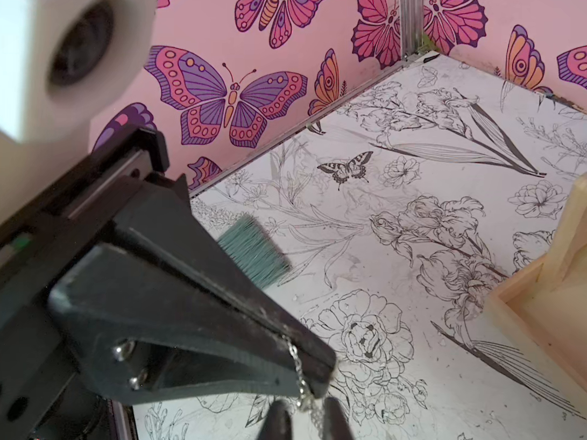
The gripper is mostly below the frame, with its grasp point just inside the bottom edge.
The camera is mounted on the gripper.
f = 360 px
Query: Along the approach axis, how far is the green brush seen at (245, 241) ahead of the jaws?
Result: 0.385m
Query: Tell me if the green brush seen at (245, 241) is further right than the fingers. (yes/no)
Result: no
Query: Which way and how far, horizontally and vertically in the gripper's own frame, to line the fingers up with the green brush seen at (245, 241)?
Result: left 0.085m / down 0.177m
